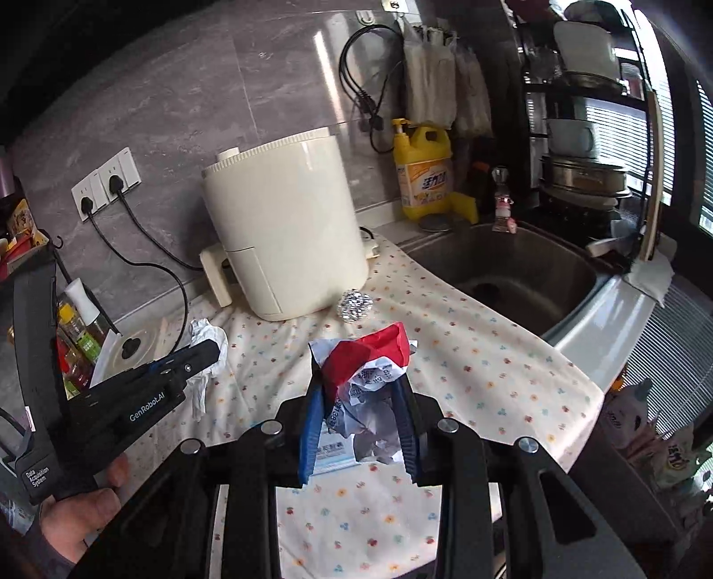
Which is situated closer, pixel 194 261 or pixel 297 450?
pixel 297 450

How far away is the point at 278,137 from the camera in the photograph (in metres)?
0.461

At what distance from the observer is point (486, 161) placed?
57.5cm

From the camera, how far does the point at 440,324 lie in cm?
32.9

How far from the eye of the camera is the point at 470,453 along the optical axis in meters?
0.061

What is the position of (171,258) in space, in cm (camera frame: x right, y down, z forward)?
(-39.2, -10.1, 48.0)

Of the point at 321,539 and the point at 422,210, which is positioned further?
the point at 422,210

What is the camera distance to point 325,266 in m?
0.372

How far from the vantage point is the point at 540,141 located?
1.507ft

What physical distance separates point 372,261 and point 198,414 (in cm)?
37.0

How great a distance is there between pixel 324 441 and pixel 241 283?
0.862 feet

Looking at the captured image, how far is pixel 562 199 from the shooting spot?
16.04 inches

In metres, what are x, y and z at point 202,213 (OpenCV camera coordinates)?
(-0.315, -0.190, 0.476)

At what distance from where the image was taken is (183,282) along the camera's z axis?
52.7 centimetres

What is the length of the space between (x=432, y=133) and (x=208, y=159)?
0.482 metres

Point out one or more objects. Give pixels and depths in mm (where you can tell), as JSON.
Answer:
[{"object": "dish rack", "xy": [584, 133]}, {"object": "yellow detergent bottle", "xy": [424, 174], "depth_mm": 540}, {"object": "steel sink", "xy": [512, 271], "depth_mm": 551}]

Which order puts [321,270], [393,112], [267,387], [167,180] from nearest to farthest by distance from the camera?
[267,387], [321,270], [167,180], [393,112]

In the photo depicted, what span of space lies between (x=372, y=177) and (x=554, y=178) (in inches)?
16.10
